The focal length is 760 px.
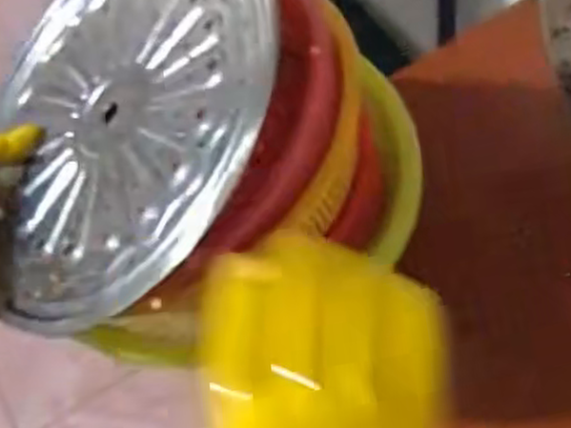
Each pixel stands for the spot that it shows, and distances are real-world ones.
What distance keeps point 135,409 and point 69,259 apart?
3.229 feet

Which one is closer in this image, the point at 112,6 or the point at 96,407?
the point at 112,6

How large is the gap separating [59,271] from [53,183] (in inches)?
2.89

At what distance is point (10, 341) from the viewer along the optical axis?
1.527 metres

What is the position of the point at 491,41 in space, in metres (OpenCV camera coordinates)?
(0.228, -0.191, 0.811)

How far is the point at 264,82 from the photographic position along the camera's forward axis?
453mm

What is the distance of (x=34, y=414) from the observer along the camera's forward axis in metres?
1.466

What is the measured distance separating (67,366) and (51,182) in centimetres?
101.3

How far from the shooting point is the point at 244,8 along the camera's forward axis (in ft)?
1.583

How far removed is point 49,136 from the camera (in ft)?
1.893

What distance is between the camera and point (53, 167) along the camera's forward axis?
566 millimetres

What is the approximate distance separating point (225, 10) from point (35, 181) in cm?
19.0

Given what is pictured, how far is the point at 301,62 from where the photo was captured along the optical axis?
50.5cm

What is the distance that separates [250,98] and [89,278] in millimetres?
151

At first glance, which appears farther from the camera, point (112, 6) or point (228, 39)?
point (112, 6)

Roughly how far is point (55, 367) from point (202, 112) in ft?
3.758

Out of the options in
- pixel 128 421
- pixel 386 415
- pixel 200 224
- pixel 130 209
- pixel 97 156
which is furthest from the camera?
pixel 128 421

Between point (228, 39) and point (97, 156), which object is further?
point (97, 156)

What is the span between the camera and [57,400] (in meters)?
1.475

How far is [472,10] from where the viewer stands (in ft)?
3.108

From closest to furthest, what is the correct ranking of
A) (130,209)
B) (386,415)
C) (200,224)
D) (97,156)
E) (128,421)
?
(386,415) → (200,224) → (130,209) → (97,156) → (128,421)

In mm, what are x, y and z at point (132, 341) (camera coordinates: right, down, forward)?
(-104, 89, 554)

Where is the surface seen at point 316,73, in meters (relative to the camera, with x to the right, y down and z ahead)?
(0.022, -0.095, 0.511)
